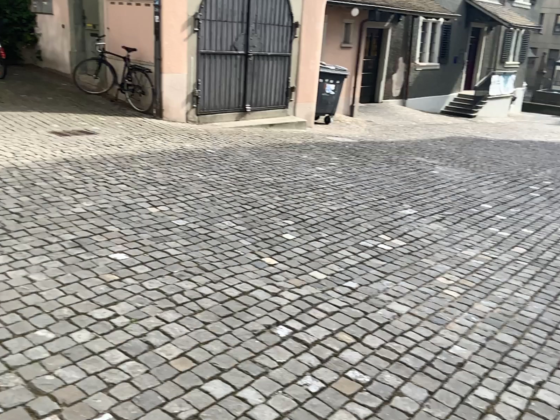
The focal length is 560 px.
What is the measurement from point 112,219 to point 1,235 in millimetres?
777

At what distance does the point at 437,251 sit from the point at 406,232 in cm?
42

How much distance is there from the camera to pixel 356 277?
11.9ft

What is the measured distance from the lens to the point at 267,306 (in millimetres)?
3008

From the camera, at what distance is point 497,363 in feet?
8.95

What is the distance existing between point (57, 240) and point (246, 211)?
1.65 meters

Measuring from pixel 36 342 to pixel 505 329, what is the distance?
242 cm

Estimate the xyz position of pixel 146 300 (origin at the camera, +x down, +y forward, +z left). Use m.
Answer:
(0.47, 2.87, 0.69)

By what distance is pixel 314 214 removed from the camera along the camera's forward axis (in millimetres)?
4907

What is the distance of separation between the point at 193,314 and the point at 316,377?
74 cm

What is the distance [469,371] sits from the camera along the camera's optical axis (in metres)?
2.62

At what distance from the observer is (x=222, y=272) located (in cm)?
339

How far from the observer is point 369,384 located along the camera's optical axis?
2406 mm

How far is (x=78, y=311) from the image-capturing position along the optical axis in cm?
268

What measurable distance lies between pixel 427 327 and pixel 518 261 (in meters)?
1.72

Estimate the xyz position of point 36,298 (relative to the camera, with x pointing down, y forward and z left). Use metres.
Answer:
(0.44, 2.76, 1.21)

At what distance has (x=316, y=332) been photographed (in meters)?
2.78

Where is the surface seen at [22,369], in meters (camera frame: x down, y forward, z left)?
(0.63, 2.21, 1.02)
